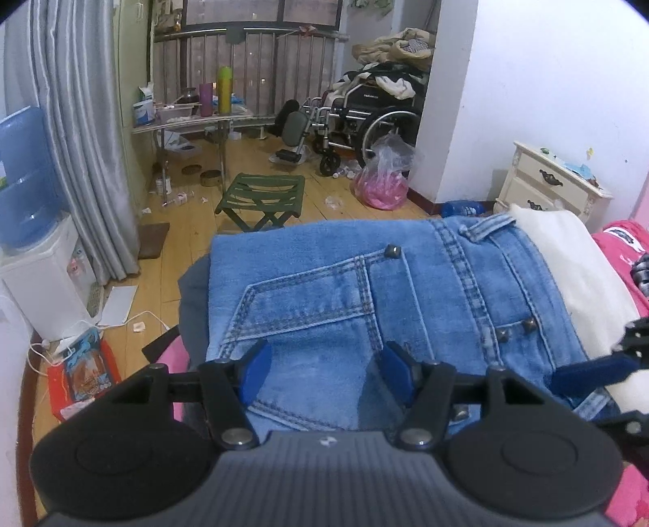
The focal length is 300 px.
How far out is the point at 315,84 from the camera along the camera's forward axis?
2167mm

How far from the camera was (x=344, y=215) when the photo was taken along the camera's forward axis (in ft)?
4.83

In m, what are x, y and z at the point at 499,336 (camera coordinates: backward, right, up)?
(-0.165, 0.108, -0.038)

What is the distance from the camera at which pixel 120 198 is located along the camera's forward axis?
833 millimetres

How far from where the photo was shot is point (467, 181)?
1487 millimetres

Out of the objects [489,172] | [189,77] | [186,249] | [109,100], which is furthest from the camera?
[189,77]

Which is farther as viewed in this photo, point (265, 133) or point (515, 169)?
point (265, 133)

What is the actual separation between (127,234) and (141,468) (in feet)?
3.65

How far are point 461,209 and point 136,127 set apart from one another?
5.445ft

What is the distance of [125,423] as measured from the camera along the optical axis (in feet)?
0.18

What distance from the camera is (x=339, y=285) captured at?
0.18m

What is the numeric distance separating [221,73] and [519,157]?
1506 mm

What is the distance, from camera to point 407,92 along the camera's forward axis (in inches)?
55.00

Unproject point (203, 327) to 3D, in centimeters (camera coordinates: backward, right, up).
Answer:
(-17.4, -7.6, -3.1)

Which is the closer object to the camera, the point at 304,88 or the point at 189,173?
the point at 189,173

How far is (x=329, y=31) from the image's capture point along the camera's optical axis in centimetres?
200.2

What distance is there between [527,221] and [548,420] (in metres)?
0.27

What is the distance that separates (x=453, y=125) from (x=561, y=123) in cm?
88.4

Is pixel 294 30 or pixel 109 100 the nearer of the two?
pixel 109 100

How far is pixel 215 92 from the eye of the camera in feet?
3.78

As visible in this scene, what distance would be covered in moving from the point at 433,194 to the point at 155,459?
166.1 centimetres

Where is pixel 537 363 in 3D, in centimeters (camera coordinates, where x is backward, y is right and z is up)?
(-15.4, 13.4, -5.5)

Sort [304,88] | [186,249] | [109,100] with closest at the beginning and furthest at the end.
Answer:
1. [109,100]
2. [186,249]
3. [304,88]
